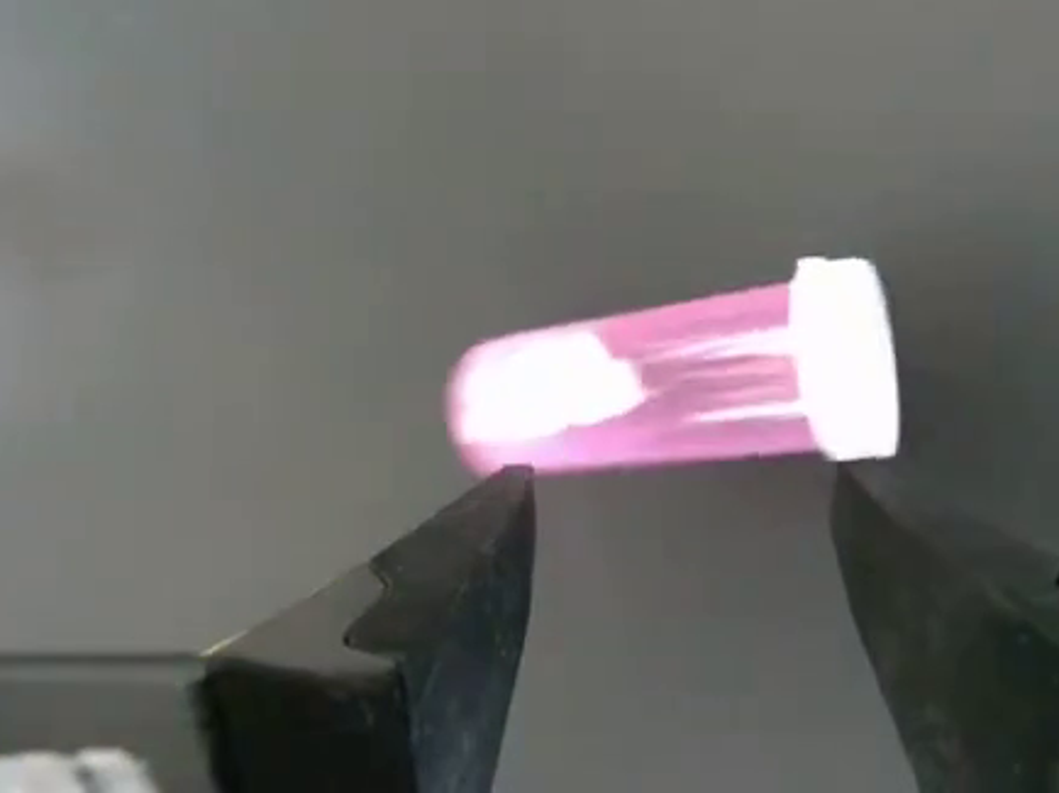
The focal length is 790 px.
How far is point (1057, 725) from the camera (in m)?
0.061
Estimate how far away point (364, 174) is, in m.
0.159
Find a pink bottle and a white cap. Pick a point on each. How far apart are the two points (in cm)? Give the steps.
Pink bottle: pixel (745, 374), depth: about 10.5 cm
White cap: pixel (838, 315), depth: about 10.1 cm
Gap across the image: about 1.3 cm
Depth gap = 10.5 - 10.1 = 0.4 cm
Total distance = sqrt(gap across the image^2 + depth gap^2) = sqrt(1.3^2 + 0.4^2) = 1.4 cm
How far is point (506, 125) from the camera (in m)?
0.144
